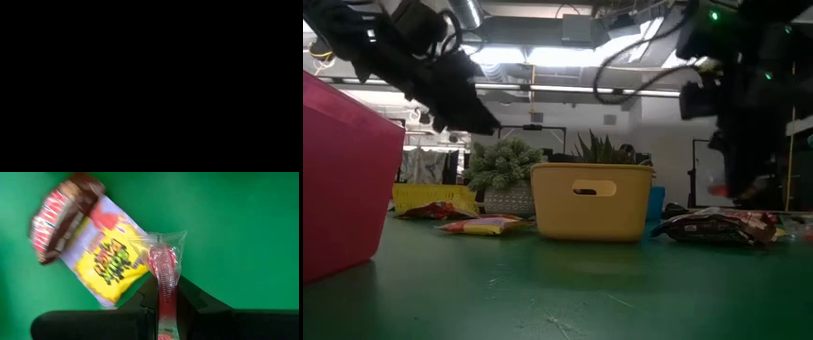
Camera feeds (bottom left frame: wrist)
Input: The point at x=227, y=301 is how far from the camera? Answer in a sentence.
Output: The point at x=227, y=301 sits about 145 mm away.
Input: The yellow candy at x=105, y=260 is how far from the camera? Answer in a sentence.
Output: The yellow candy at x=105, y=260 sits about 145 mm away.
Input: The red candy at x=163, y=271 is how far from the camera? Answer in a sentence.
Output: The red candy at x=163, y=271 sits about 97 mm away.
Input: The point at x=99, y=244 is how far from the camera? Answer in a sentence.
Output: The point at x=99, y=244 sits about 148 mm away.
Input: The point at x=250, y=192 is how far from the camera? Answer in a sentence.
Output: The point at x=250, y=192 sits about 136 mm away.
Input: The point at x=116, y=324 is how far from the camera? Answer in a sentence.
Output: The point at x=116, y=324 sits about 34 mm away.
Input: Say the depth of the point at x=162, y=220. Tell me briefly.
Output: Roughly 145 mm.
